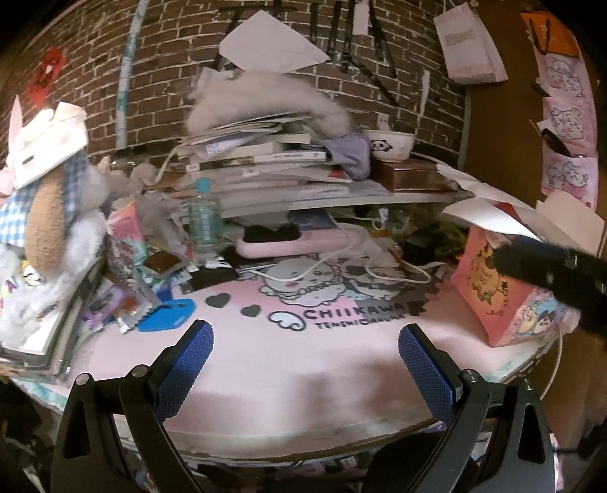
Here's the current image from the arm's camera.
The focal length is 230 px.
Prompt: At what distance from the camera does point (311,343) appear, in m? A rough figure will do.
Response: 0.21 m

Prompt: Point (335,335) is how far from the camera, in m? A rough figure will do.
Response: 0.22 m

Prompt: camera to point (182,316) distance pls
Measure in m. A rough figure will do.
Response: 0.22 m

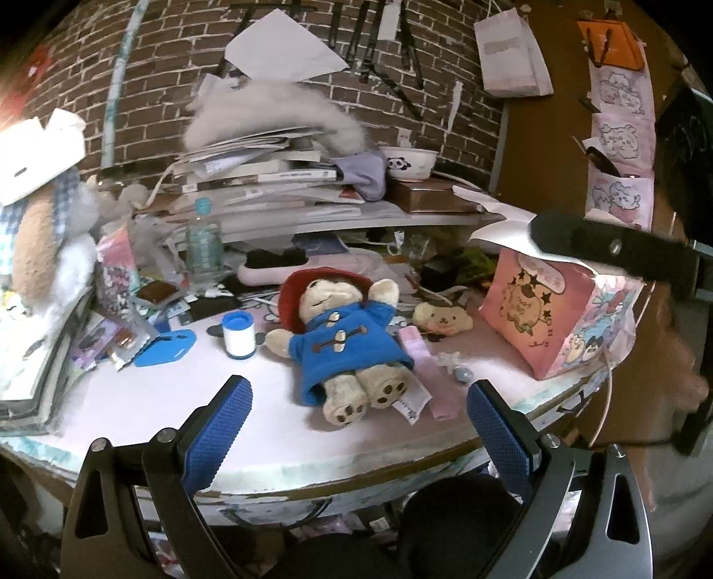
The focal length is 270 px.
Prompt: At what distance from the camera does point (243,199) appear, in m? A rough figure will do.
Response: 0.35 m

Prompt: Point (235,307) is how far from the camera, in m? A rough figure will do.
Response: 0.29 m

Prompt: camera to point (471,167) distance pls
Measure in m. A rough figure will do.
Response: 0.77 m

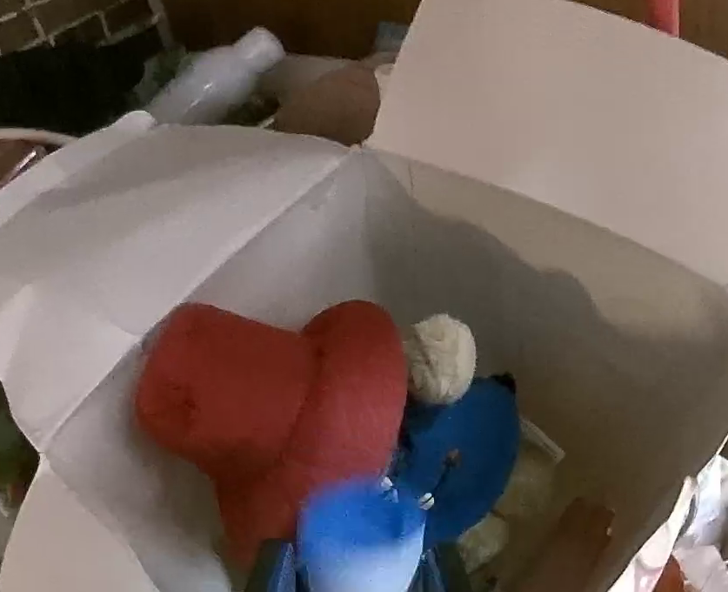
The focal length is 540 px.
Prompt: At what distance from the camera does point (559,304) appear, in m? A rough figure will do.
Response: 0.19 m

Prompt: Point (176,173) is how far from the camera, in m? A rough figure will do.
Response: 0.20 m

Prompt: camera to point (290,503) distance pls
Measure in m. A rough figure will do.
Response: 0.13 m

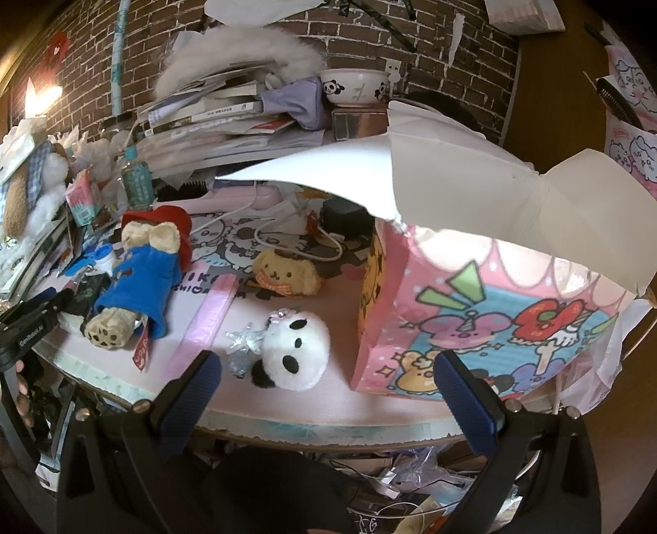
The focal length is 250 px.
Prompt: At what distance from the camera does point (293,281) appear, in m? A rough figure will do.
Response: 0.21 m

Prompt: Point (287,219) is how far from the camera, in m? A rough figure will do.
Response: 0.31 m

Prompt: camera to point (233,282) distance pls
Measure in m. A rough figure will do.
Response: 0.21 m

